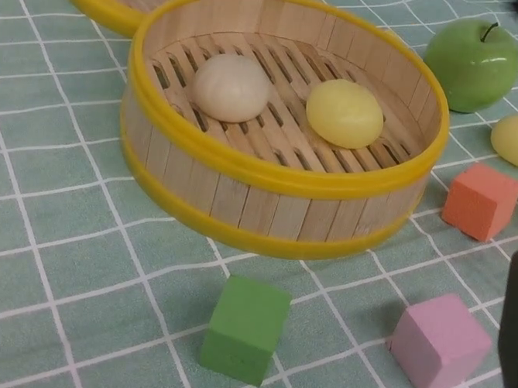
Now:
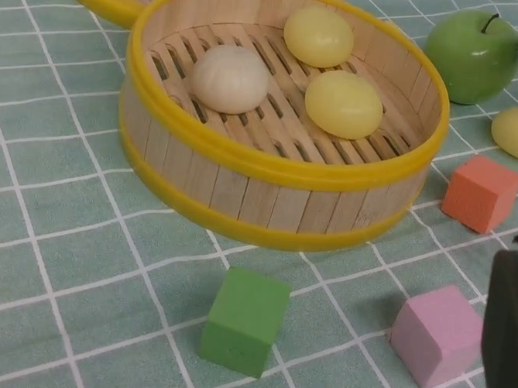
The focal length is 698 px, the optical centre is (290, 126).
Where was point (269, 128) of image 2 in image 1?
[270, 137]
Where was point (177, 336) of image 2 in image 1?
[178, 344]
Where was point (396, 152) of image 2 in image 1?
[396, 160]
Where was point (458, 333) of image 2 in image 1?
[458, 341]
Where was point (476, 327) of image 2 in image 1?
[481, 333]
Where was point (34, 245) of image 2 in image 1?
[35, 254]
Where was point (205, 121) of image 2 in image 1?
[206, 129]
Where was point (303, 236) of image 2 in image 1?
[303, 244]
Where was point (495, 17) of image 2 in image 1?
[494, 26]
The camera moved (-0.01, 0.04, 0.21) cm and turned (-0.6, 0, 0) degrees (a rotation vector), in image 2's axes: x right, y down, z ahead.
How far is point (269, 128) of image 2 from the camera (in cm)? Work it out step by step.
Match in image 1: (270, 137)
Lens distortion: small
Corrected for the turn = (270, 137) rotated by (0.6, 0, 0) degrees = (270, 130)
Parallax in y = 130 - 128 = 2 px, too small to triangulate
Depth: about 46.6 cm
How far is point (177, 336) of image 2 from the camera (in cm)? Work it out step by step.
Match in image 1: (178, 344)
Lens distortion: small
Corrected for the turn = (178, 344) rotated by (0.6, 0, 0) degrees = (178, 336)
Parallax in x = 178 - 177 = 1 px, too small to triangulate
Depth: about 35.6 cm
